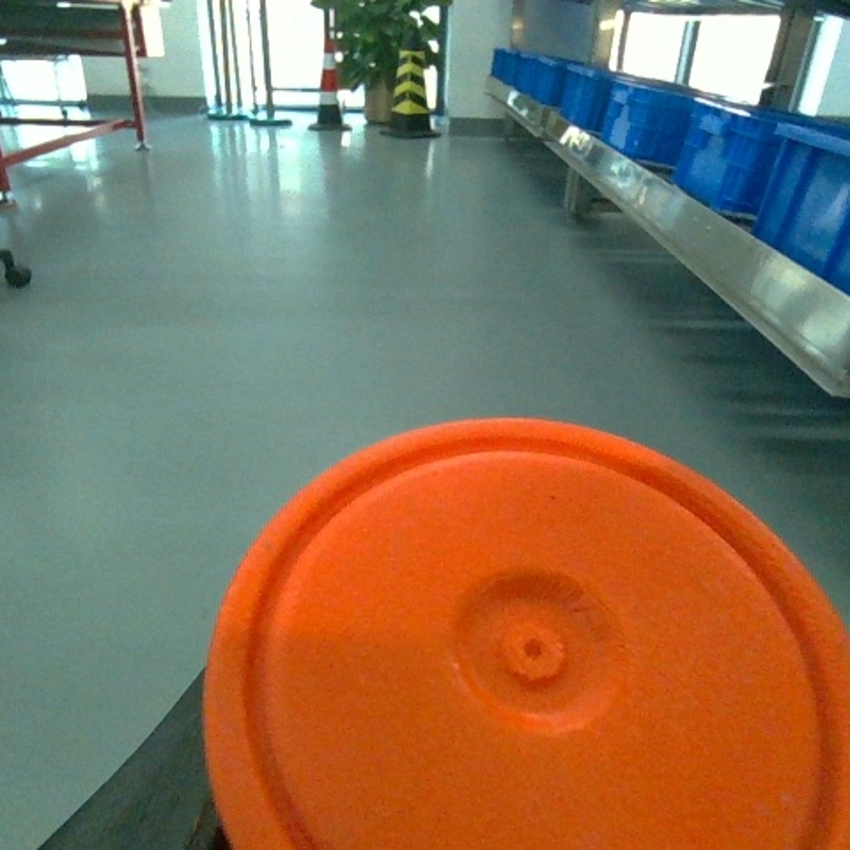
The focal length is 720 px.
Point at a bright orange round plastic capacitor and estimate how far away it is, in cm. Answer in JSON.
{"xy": [510, 633], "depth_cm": 6.8}
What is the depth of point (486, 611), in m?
0.068
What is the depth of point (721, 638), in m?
0.066
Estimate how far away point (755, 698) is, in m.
0.065
